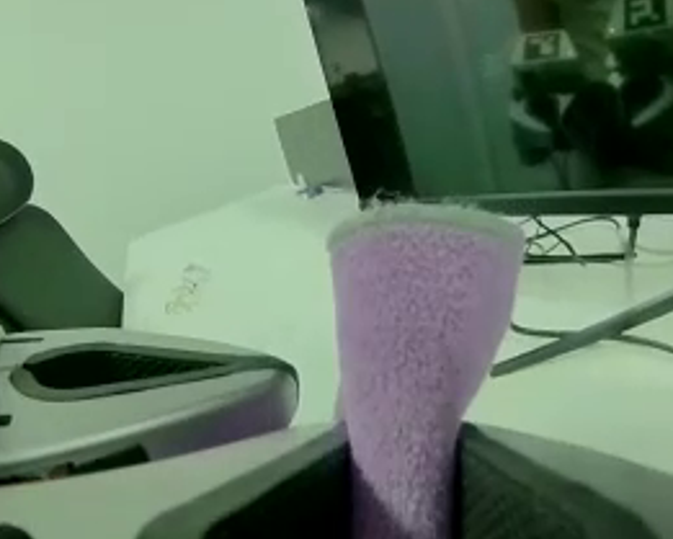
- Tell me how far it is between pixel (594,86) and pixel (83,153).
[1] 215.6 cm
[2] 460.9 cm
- 1
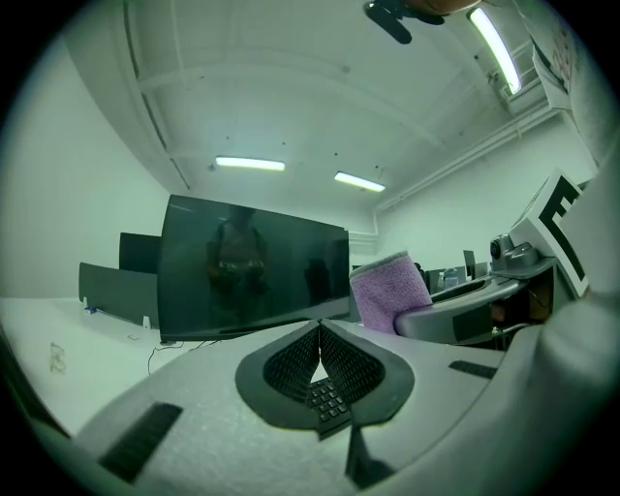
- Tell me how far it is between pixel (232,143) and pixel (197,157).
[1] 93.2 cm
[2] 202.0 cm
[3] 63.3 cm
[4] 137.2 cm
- 1
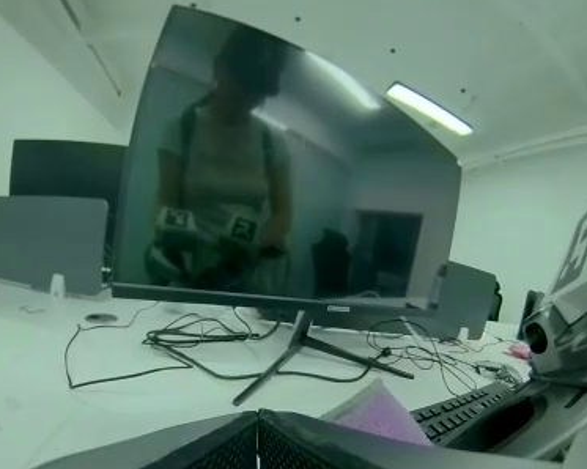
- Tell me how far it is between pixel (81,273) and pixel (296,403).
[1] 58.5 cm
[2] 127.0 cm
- 1
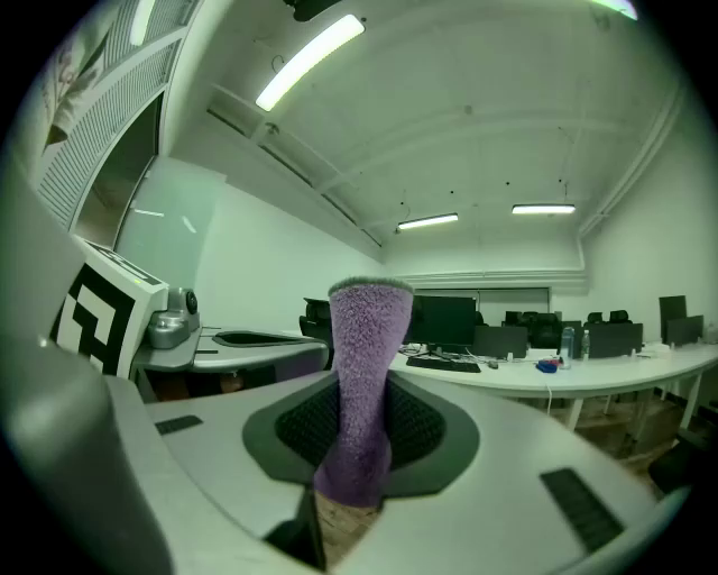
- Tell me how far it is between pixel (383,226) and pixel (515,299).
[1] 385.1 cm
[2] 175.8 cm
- 1
